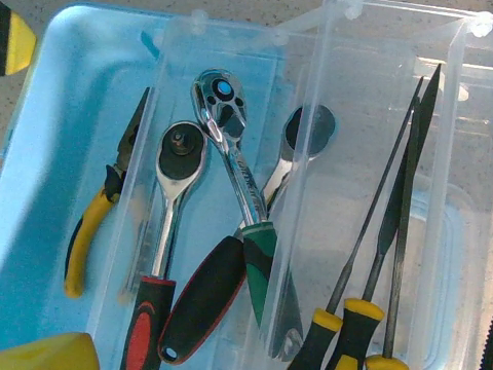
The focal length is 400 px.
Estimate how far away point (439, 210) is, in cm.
28.3
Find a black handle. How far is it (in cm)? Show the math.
Location: (140, 361)
Opposite edges: (125, 344), (156, 350)
Apparent span = sqrt((156 - 125)^2 + (350 - 344)^2) = 32 px
Actual span ≈ 1.5 cm
Distance = focal length * actual span / apparent span = 400 * 1.5 / 32 = 18.8 cm
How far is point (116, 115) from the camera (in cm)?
30.9
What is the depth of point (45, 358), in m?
0.077
